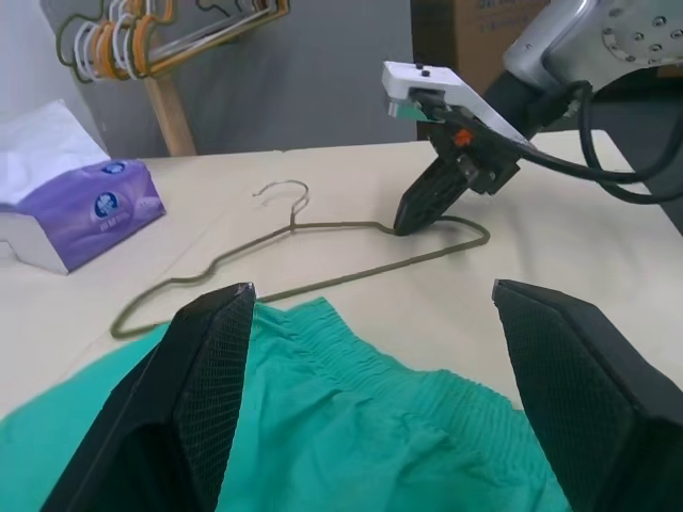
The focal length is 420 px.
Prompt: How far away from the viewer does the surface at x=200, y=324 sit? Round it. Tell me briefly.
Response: That's 8 centimeters.

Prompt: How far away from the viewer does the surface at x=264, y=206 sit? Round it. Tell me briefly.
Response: That's 45 centimeters.

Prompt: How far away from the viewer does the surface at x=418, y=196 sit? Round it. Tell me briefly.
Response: That's 33 centimeters.

